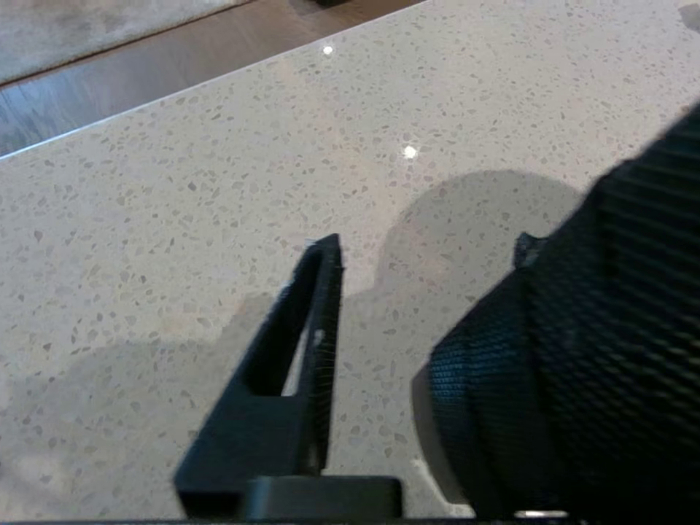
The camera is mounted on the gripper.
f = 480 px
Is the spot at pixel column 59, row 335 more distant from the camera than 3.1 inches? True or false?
True

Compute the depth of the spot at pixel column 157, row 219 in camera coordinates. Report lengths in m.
About 0.210 meters

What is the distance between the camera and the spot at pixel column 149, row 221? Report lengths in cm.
About 20.9 centimeters

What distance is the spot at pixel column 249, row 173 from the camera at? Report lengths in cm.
About 22.3 centimeters

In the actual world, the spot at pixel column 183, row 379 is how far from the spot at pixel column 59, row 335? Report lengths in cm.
About 5.1 centimeters

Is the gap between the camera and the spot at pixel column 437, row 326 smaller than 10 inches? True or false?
True

